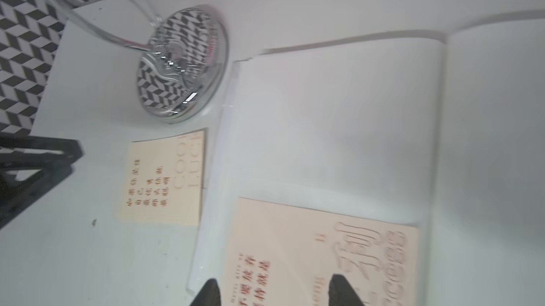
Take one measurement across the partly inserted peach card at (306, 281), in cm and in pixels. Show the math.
Real size ≈ 15.1 cm
Edge pixels: (225, 268), (415, 299)
Size in the image = √((415 − 225)² + (299 − 268)²) = 193 px
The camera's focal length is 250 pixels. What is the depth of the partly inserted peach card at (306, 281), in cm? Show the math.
Depth = focal length × real size / size in the image = 250 × 15.1 / 193 = 19.6 cm
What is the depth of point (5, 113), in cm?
53.0
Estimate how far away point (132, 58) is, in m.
0.409
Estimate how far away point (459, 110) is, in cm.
18.1
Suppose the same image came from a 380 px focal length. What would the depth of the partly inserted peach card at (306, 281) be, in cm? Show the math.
Depth = focal length × real size / size in the image = 380 × 15.1 / 193 = 29.7 cm
